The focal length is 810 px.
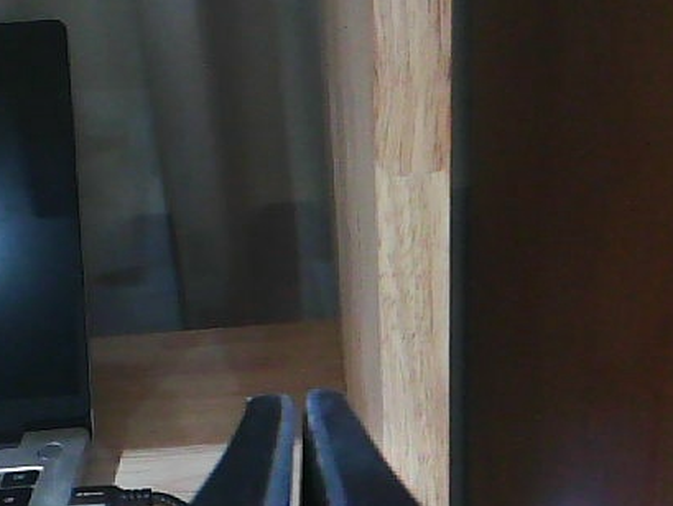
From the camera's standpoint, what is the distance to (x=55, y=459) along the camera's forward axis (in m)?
0.411

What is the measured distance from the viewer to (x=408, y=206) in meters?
0.227

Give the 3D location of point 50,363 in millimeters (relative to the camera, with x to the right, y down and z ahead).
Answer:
(-161, 62, 450)

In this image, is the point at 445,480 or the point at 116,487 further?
the point at 116,487

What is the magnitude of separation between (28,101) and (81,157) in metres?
0.102

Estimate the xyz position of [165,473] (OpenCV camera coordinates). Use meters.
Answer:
(-0.089, 0.115, 0.418)

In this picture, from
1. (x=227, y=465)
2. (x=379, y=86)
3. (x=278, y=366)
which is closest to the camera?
(x=227, y=465)

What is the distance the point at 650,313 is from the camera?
39.7 cm

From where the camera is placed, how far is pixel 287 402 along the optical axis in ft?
0.356

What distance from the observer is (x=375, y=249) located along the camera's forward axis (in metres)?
0.242

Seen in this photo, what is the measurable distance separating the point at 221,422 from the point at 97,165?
0.198 meters

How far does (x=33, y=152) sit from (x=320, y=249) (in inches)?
9.07

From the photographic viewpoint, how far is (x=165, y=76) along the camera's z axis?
0.547 metres

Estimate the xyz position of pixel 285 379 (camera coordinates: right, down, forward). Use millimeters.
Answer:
(-32, 80, 509)

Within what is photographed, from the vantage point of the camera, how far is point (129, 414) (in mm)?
469

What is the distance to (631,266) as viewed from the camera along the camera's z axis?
40.4cm

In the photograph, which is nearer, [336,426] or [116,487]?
[336,426]

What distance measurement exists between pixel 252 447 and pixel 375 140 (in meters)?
0.143

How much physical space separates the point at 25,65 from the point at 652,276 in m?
0.338

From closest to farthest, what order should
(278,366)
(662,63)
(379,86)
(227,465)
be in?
(227,465) < (379,86) < (662,63) < (278,366)

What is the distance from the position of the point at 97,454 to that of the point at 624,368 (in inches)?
11.02

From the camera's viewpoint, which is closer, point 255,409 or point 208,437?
point 255,409

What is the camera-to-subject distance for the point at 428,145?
0.220m
